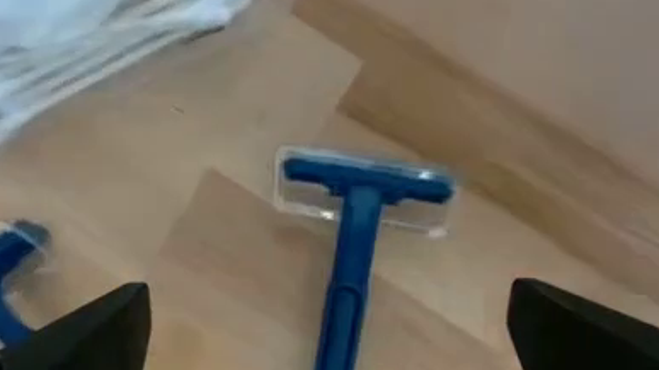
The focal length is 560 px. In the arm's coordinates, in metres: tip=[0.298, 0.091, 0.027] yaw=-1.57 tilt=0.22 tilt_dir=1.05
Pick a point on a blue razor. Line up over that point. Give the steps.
Blue razor: pixel (373, 185)
Spot straight below the gripper: (358, 257)
Error right in the image ~ 0.003 m
Error up in the image ~ 0.019 m
Image right, in the arm's axes = (cos(yaw), sin(yaw)) = (cos(-1.57), sin(-1.57)) = (0.001, -1.000)
Image up, in the arm's axes = (-sin(yaw), cos(yaw)) = (1.000, 0.001)
Move = error right * image right + error up * image up = 0.003 * (0.001, -1.000) + 0.019 * (1.000, 0.001) = (0.019, -0.003) m
Target = tip + move = (0.298, 0.091) + (0.019, -0.003) = (0.317, 0.088) m
Distance to move = sqrt(0.019**2 + (-0.003)**2) = 0.019 m
Lined up before moving (within 0.02 m)? 0.019 < 0.02, so yes
